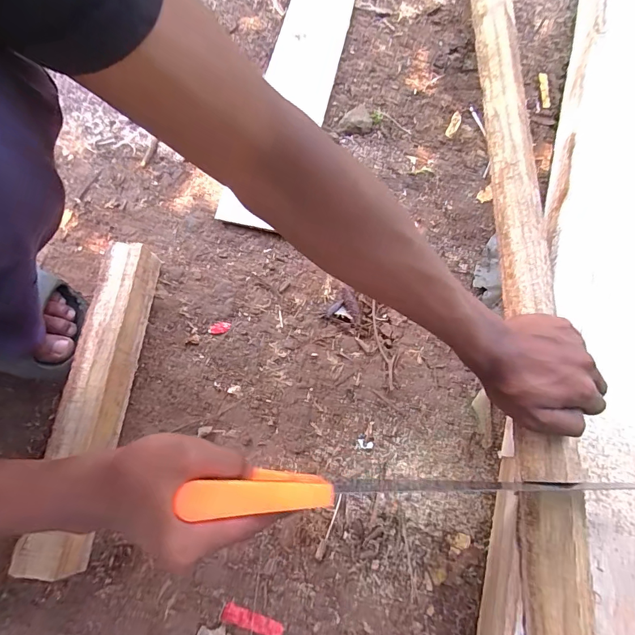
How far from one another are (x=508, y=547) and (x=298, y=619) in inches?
8.16

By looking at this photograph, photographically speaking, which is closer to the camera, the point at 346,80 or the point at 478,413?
the point at 478,413

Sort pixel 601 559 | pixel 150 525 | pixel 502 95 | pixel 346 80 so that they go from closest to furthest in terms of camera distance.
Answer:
pixel 150 525 → pixel 601 559 → pixel 502 95 → pixel 346 80

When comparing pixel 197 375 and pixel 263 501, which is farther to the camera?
pixel 197 375

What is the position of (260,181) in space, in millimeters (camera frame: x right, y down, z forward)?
(-35, -85, 250)

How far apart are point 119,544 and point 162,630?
0.088m

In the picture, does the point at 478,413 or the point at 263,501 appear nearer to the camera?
the point at 263,501

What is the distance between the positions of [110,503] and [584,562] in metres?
0.371

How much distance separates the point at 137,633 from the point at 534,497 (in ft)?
1.251

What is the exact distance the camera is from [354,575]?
38.9 cm

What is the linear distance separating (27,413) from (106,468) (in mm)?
249

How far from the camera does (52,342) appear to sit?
44.2 cm

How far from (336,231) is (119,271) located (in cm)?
29.8

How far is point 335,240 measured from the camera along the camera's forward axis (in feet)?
0.926

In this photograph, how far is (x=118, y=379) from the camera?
42.1 centimetres

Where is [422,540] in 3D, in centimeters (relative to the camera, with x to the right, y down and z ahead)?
(10.8, 22.7, 40.2)

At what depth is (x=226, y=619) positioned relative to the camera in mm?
376

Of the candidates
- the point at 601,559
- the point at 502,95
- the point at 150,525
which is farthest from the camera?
the point at 502,95

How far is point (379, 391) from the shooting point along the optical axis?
17.87 inches

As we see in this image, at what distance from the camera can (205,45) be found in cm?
19.1

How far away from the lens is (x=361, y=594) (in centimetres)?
38.3

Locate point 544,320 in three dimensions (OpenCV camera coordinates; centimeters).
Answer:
(21.2, 0.3, 36.1)

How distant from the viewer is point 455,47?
0.647m
